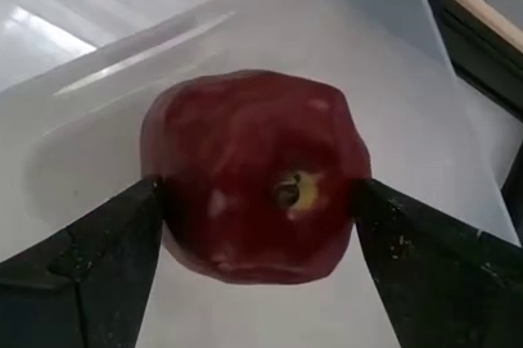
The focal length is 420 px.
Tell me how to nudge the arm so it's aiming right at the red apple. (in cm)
You'd go 0.3 centimetres to the left and 1.0 centimetres up.
